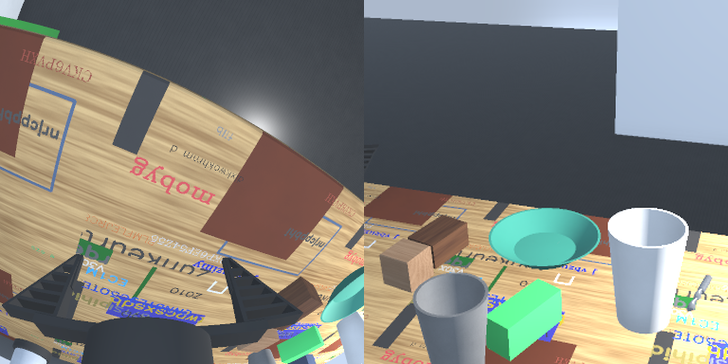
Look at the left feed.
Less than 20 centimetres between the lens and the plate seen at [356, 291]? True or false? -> False.
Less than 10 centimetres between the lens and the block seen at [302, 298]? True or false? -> False.
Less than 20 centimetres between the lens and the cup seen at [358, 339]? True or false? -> False.
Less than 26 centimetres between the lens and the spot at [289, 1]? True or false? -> False.
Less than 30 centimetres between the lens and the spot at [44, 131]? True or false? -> True.
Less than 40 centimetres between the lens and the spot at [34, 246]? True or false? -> True.
